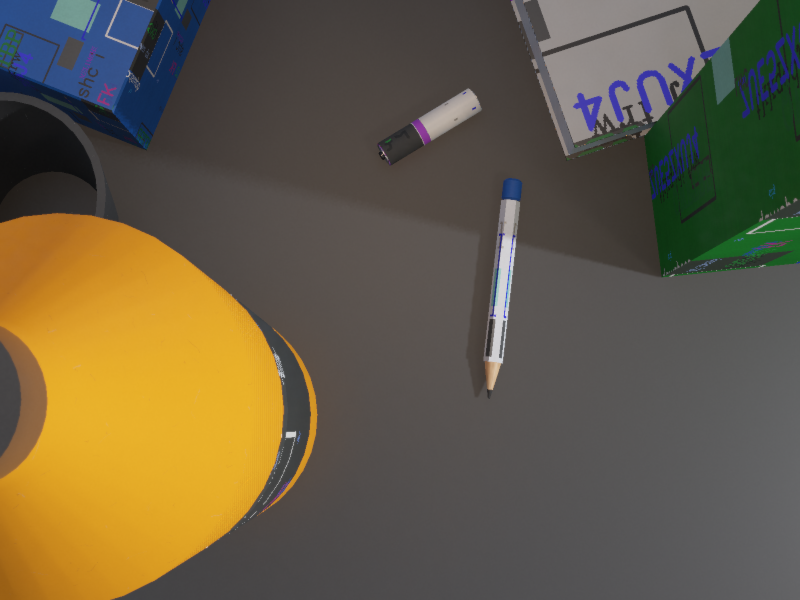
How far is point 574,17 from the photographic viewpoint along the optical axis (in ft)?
1.674

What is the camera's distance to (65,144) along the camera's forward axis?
48.5 centimetres

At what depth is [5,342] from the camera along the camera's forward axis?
0.214 metres

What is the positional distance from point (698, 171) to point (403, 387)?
14.9cm

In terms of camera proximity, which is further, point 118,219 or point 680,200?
point 118,219

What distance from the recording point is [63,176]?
1.723 ft

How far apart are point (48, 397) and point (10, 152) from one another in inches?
11.67

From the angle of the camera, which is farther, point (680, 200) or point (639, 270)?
point (639, 270)

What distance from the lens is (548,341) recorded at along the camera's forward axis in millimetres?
523

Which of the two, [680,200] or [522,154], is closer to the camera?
[680,200]

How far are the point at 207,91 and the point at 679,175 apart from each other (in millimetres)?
195

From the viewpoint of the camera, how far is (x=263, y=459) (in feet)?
1.079

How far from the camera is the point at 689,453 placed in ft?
1.702

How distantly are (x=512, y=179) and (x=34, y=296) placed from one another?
11.83 inches

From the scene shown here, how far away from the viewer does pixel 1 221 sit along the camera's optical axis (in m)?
0.523

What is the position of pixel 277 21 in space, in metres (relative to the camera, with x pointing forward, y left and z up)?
(0.536, 0.051, 0.115)

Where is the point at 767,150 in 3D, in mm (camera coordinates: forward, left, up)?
(368, -105, 43)

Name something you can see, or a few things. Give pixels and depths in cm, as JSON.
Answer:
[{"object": "battery", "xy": [429, 127], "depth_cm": 52.1}]
